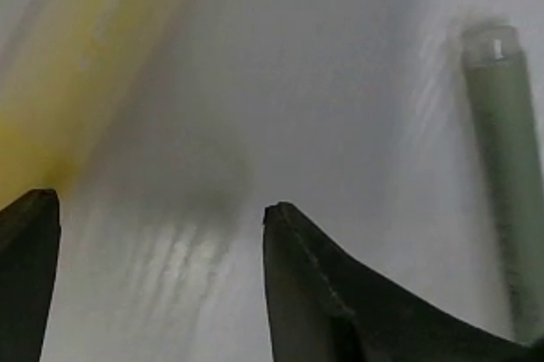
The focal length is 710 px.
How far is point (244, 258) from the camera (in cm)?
17.0
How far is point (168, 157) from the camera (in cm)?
16.4
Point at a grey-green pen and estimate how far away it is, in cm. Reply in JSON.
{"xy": [496, 71], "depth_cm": 14.9}
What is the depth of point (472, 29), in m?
0.150
